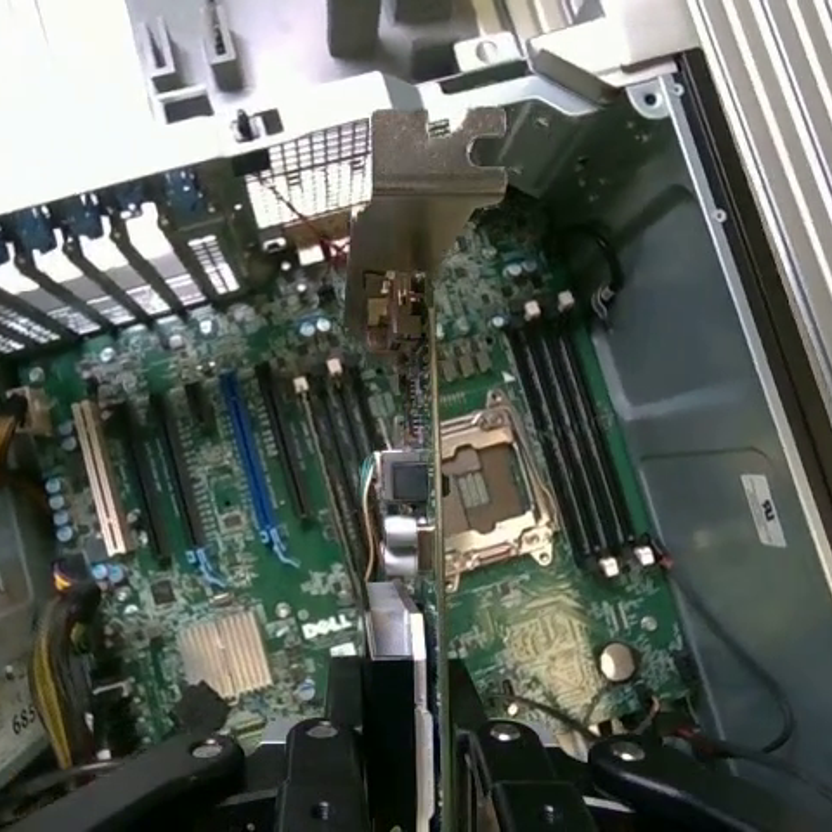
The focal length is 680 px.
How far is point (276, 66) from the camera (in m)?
0.422
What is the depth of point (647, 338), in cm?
33.5
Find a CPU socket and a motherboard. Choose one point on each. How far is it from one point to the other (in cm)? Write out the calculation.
CPU socket: pixel (496, 507), depth ≈ 38.3 cm
Motherboard: pixel (212, 437), depth ≈ 38.6 cm
Offset across the image ≈ 16.5 cm
Depth offset = 38.6 - 38.3 = 0.3 cm
Distance = √(offset across the image² + depth offset²) = √(16.5² + 0.3²) = 16.5 cm
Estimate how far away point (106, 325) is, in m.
0.381
